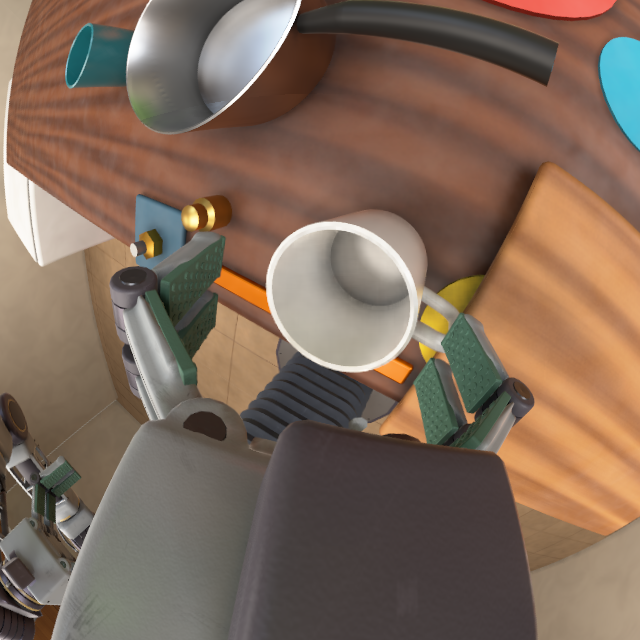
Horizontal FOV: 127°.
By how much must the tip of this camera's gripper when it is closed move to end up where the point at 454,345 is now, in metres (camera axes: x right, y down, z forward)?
(0.057, 0.013, -0.011)

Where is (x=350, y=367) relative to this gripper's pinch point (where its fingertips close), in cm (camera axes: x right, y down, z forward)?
(1.2, 2.9, 3.6)

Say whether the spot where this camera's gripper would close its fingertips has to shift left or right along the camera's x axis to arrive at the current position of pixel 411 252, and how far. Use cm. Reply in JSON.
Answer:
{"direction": "right", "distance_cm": 4.6}

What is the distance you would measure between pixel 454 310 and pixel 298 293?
112 millimetres

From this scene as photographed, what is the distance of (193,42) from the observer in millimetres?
174

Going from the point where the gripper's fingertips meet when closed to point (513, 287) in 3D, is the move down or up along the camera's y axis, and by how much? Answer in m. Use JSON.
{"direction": "up", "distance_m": 0.022}

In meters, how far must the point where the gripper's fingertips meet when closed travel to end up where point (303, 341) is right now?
0.055

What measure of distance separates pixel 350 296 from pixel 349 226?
12.1 cm

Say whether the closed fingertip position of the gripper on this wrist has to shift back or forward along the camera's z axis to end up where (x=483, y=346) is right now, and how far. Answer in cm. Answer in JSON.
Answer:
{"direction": "back", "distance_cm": 3.0}

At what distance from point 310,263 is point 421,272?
0.275ft

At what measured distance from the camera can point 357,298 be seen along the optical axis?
0.821 ft

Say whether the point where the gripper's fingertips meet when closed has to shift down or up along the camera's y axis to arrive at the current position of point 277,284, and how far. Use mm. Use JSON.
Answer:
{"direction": "up", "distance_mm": 21}

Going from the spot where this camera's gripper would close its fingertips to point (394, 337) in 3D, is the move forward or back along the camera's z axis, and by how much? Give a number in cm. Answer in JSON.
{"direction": "forward", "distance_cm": 3.7}

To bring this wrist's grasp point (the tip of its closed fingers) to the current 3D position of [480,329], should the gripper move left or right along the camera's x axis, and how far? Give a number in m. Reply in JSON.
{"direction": "right", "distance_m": 0.067}

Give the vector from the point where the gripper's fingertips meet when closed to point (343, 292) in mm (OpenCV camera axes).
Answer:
(14, -23, 113)

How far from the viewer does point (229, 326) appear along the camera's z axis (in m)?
1.749

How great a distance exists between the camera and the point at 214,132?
0.236m

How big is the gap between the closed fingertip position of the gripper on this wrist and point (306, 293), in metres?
0.077

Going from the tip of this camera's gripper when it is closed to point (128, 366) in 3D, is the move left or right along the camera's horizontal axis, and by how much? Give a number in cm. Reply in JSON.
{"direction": "left", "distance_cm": 7.4}

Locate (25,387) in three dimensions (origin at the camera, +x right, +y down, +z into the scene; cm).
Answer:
(-342.0, 78.4, 202.4)
